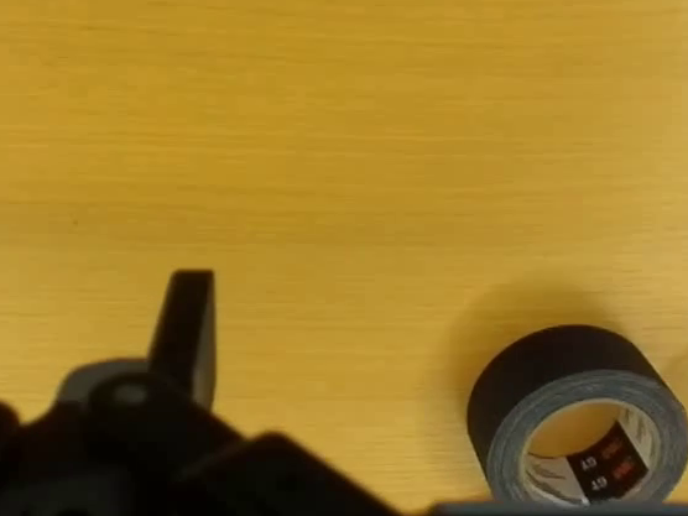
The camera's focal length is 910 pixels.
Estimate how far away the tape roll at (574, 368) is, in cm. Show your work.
True span ≈ 12.2 cm
Edge pixels: (467, 421), (683, 409)
Span in pixels = √((683 - 467)² + (421 - 409)²) = 216 px
Depth = focal length · true span / span in pixels = 910 · 12.2 / 216 = 51.4 cm
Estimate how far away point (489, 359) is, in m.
0.553
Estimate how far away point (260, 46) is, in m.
0.473
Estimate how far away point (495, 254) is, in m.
0.525
